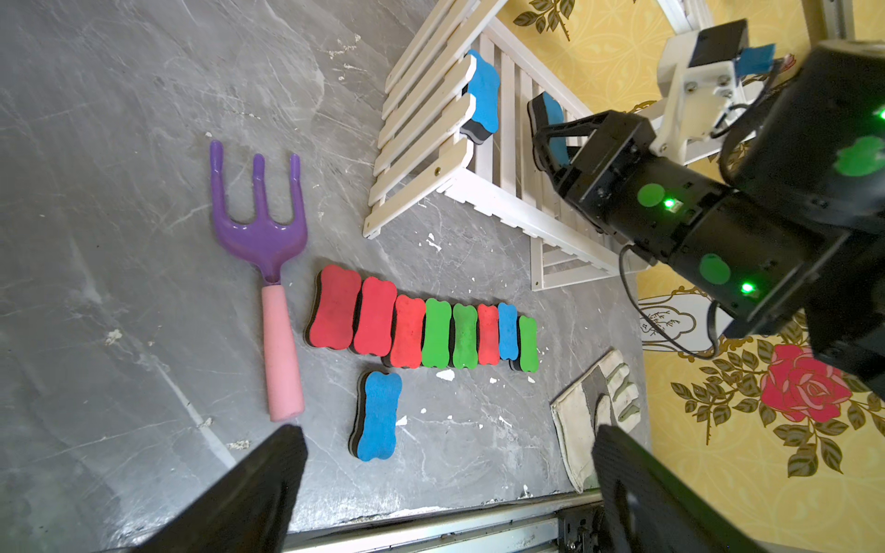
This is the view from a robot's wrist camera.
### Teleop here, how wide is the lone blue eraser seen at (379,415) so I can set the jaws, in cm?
about 3.9 centimetres

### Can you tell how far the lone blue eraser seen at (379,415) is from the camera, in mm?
about 290 millimetres

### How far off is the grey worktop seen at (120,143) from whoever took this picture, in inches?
about 9.1 inches

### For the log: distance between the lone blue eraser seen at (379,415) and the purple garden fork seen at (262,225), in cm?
about 19.4 centimetres

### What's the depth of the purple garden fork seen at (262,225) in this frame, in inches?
about 10.7 inches

